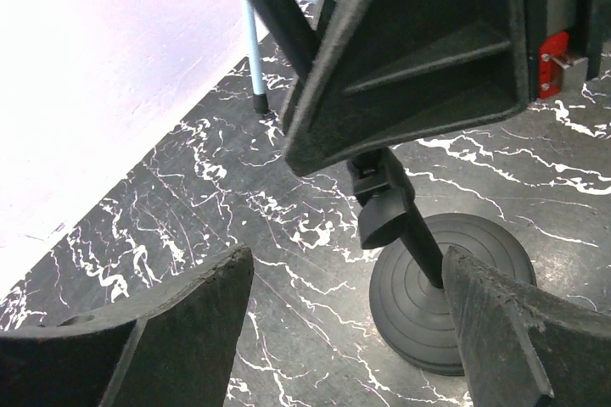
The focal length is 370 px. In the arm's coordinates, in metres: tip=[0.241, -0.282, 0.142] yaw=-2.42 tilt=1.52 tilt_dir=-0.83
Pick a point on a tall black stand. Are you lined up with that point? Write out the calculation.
Tall black stand: pixel (408, 303)
Where the gripper would land, going straight down: (420, 335)
Error right in the image ≈ -0.006 m
Error up in the image ≈ 0.024 m
Image right, in the arm's axes = (cos(yaw), sin(yaw)) = (cos(-2.42), sin(-2.42)) = (-0.751, -0.661)
Image up, in the arm's axes = (-sin(yaw), cos(yaw)) = (0.661, -0.751)
Move = error right × image right + error up × image up = -0.006 × (-0.751, -0.661) + 0.024 × (0.661, -0.751) = (0.020, -0.014) m
Goal = tip + move = (0.241, -0.282) + (0.020, -0.014) = (0.261, -0.296) m
Distance to move = √(0.020² + (-0.014)²) = 0.024 m
Lined up (within 0.02 m)? 0.024 ≥ 0.02, so no
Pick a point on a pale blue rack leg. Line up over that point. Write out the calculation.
Pale blue rack leg: pixel (260, 106)
Where the gripper would land, going straight down: (420, 335)
Error right in the image ≈ -0.172 m
Error up in the image ≈ 0.313 m
Image right, in the arm's axes = (cos(yaw), sin(yaw)) = (cos(-2.42), sin(-2.42)) = (-0.751, -0.661)
Image up, in the arm's axes = (-sin(yaw), cos(yaw)) = (0.661, -0.751)
Move = error right × image right + error up × image up = -0.172 × (-0.751, -0.661) + 0.313 × (0.661, -0.751) = (0.336, -0.121) m
Goal = tip + move = (0.241, -0.282) + (0.336, -0.121) = (0.577, -0.403) m
Distance to move = √(0.336² + (-0.121)²) = 0.357 m
Lined up before moving (within 0.02 m)? 0.357 ≥ 0.02, so no
